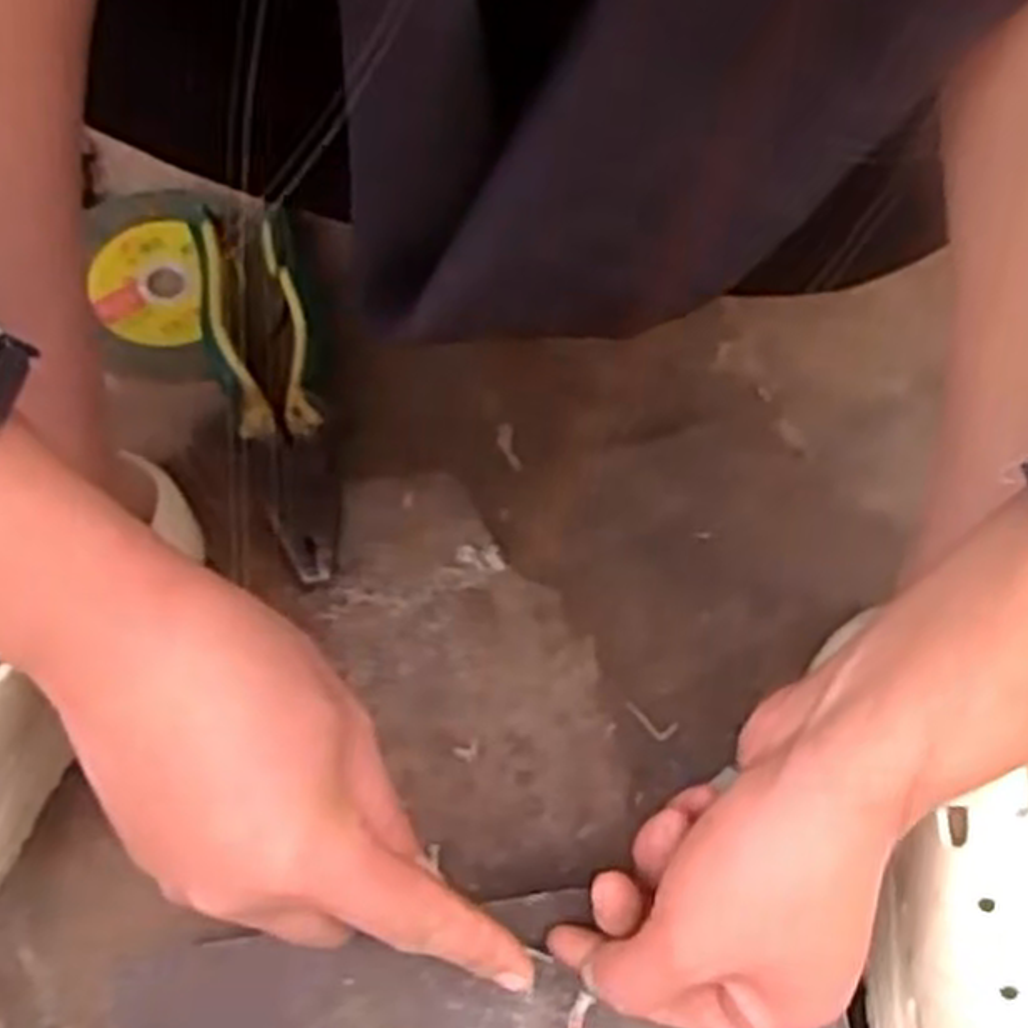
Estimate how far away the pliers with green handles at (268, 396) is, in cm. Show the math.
Endpoints: (250, 210), (305, 587)
Real span ~ 16.3 cm
Apparent span = sqrt((305 - 250)**2 + (587 - 210)**2) = 381 px
Focal length ~ 1240 px
Depth = focal length * real span / apparent span = 1240 * 16.3 / 381 = 53.0 cm
